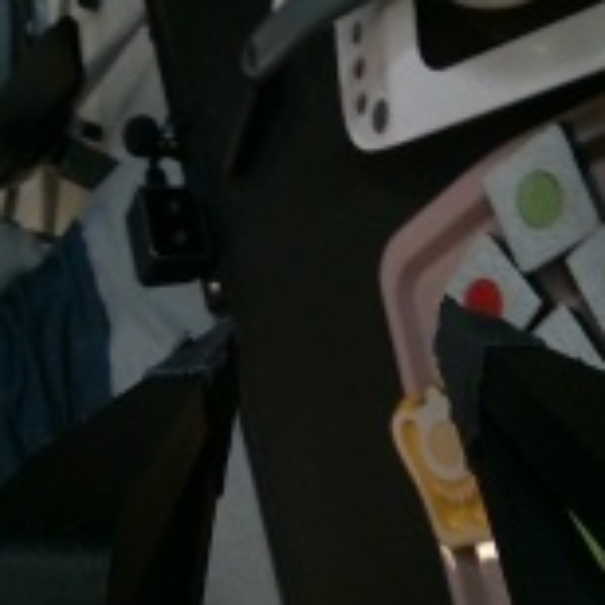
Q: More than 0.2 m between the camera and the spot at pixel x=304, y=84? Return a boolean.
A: True
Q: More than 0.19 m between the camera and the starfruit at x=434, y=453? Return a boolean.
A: True
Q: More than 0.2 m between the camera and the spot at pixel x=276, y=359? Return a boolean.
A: True
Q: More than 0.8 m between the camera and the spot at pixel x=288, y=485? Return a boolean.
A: False
